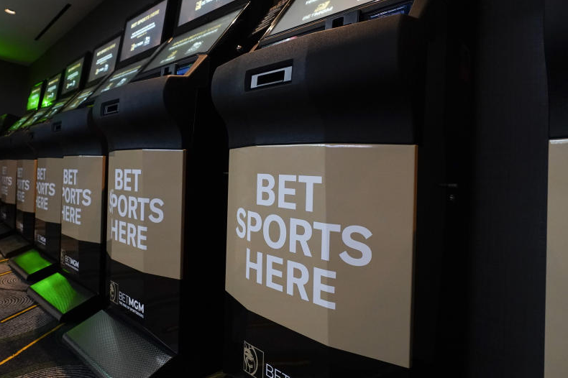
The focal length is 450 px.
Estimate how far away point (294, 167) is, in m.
1.228
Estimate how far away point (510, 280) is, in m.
1.294
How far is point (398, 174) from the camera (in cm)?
108.3
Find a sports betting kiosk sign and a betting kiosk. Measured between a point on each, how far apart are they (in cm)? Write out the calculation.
Sports betting kiosk sign: pixel (325, 243), depth ≈ 115.2 cm
Betting kiosk: pixel (92, 179), depth ≈ 214.3 cm
Difference in the image plane ≈ 88.8 cm
Depth difference = 214.3 − 115.2 = 99.1 cm
Total distance = √(difference in the image plane² + depth difference²) = √(88.8² + 99.1²) = 133.1 cm
